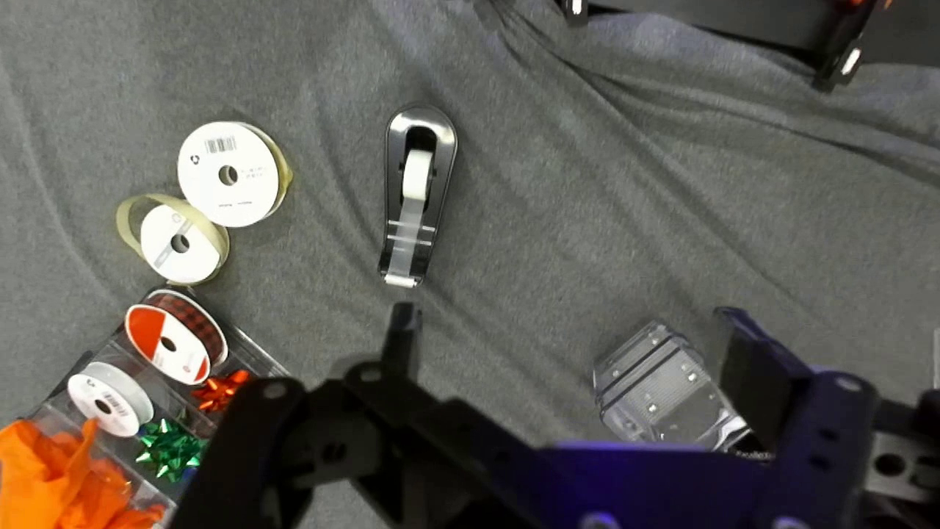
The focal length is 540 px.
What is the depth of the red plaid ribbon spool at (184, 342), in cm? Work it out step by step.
Physical size ≈ 8.9 cm
Opposite edges: (141, 303), (212, 367)
Size in the image = √((212 − 141)² + (367 − 303)²) = 96 px
Distance from the camera = focal length × physical size / size in the image = 540 × 8.9 / 96 = 50.1 cm
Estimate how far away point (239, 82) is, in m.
0.51
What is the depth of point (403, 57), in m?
0.49
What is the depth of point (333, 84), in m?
0.50
